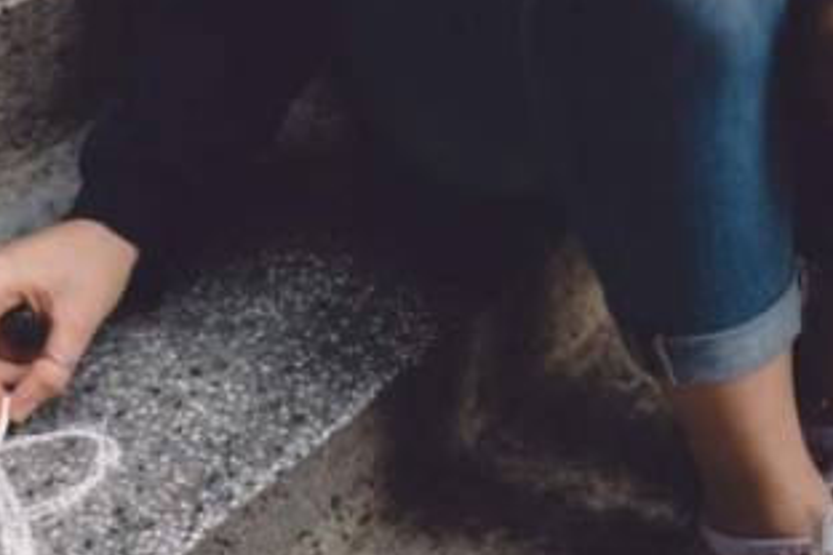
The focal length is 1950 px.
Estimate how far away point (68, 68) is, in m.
1.359
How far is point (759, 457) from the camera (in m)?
1.119
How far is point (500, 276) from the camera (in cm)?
129.6
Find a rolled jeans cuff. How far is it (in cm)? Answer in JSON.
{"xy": [722, 345], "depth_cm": 106.3}
